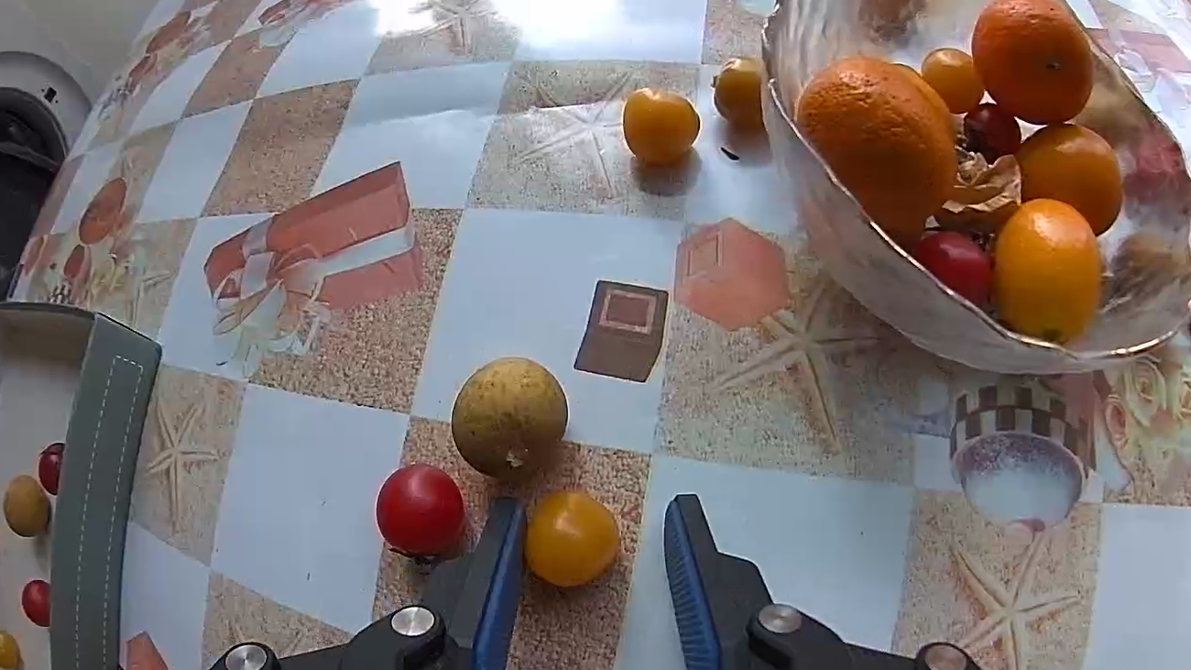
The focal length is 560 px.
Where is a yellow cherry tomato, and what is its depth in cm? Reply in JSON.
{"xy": [573, 539], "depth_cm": 11.5}
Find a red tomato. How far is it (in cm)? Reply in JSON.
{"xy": [420, 506], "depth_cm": 12.3}
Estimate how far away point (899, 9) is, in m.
0.128
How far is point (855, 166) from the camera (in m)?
0.091
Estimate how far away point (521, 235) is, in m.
0.158
